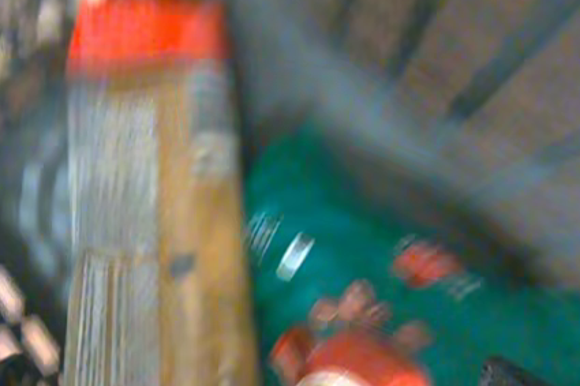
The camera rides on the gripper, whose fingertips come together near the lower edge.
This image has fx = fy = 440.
Input: Relative to the gripper, is the green bag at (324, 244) on the left?
Output: No.
Input: How far does the arm still need to advance before the fingertips are even with the green bag?
Output: 10.4 centimeters.
